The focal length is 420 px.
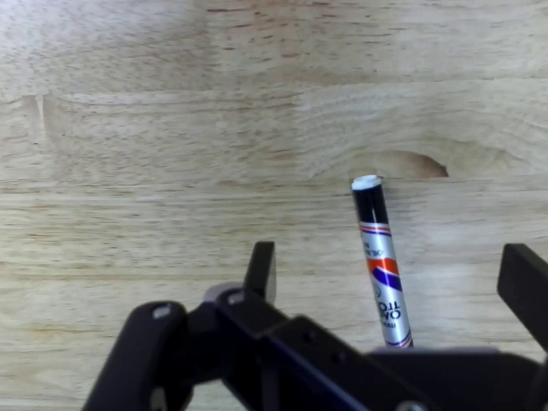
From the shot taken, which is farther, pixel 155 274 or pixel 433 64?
pixel 155 274

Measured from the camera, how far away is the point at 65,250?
26.3 cm

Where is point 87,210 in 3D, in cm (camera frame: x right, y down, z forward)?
(-10.8, 0.3, 25.5)

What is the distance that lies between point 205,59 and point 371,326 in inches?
7.09

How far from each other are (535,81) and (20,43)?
273 mm

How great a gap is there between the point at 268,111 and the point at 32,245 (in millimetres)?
164

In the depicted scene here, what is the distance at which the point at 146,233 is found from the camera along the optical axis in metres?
0.254

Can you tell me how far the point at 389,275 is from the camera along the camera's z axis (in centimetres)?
22.5

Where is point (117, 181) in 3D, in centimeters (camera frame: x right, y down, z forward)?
(-8.9, -1.4, 24.9)

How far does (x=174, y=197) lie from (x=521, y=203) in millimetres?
195

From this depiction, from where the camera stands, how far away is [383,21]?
21.0 cm

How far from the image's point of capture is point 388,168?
226 mm

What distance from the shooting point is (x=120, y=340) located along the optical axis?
100 mm

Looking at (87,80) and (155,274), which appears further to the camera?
(155,274)

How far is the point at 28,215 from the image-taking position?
261 mm

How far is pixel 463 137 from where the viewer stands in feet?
0.712

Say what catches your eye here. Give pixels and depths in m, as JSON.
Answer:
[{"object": "marker", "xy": [383, 269], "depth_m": 0.225}]

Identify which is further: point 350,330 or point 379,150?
point 350,330
